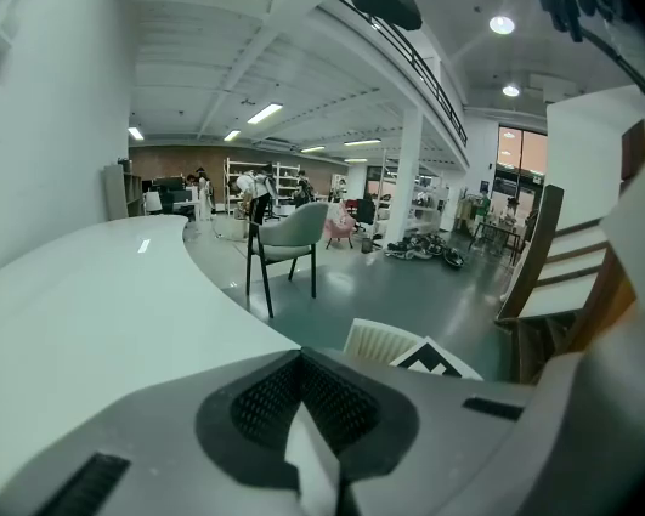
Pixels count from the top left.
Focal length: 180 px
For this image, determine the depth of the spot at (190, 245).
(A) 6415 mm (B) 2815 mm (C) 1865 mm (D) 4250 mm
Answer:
B
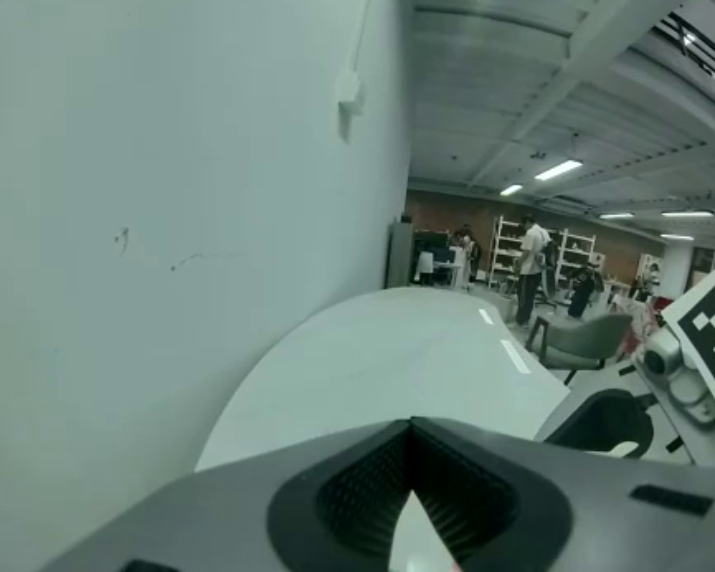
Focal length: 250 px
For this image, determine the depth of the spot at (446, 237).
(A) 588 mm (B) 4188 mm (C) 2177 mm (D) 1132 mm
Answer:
B
